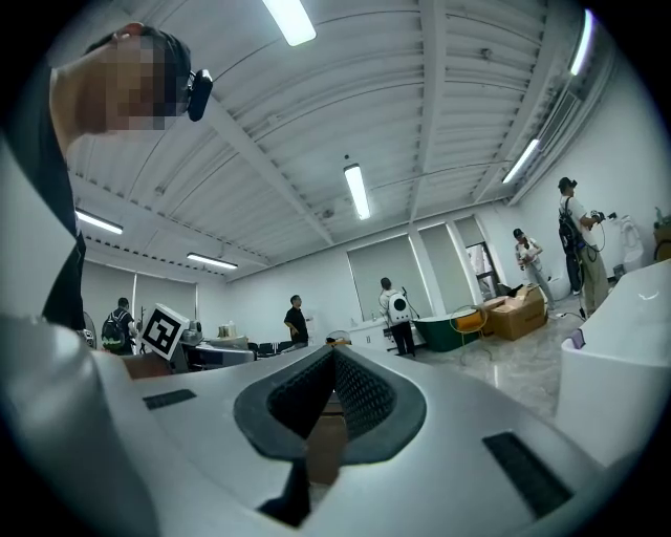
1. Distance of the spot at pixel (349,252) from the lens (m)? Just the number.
4.02
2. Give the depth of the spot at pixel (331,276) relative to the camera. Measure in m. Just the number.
3.96
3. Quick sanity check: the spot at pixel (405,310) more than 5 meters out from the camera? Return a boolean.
false
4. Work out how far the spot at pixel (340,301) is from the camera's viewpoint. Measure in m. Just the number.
3.76
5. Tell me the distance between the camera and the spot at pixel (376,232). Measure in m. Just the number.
3.87
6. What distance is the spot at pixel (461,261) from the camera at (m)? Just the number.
3.10
